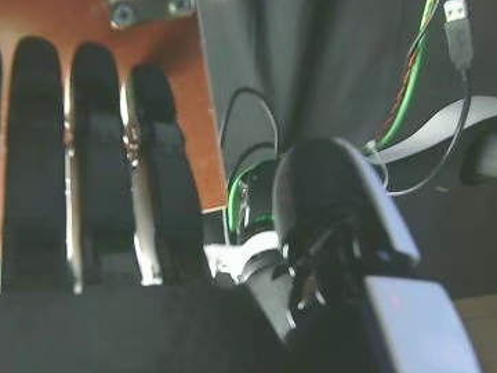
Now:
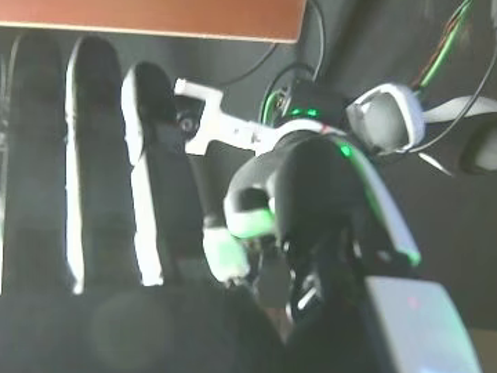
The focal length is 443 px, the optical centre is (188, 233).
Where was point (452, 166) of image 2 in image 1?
[454, 183]
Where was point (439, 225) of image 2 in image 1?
[462, 203]
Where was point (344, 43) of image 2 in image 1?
[311, 55]
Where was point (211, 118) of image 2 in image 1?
hidden
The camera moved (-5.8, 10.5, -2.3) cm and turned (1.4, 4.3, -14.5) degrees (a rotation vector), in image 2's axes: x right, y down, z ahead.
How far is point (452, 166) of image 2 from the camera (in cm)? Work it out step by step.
Same point in image 1: (454, 183)
Lens distortion: too large to triangulate
Depth by eye ≈ 51.5 cm
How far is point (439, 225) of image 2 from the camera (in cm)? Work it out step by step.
Same point in image 1: (462, 203)
Lens distortion: too large to triangulate
Depth by eye ≈ 91.5 cm
